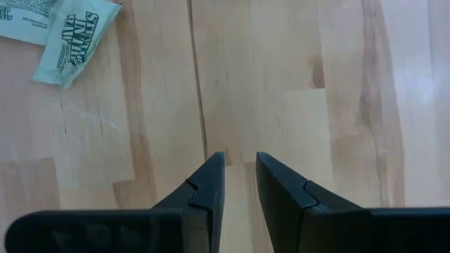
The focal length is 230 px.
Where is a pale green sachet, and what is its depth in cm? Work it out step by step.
Position in the image: (85, 16)
Edge pixels: (52, 27), (93, 51)
Size in the image = sqrt((93 - 52)**2 + (51 - 27)**2) = 48 px
True size ~ 2.5 cm
Distance from the camera = focal length * true size / size in the image = 230 * 2.5 / 48 = 12.0 cm
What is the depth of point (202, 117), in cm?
14.3
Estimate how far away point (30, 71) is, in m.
0.13
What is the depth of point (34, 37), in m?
0.12
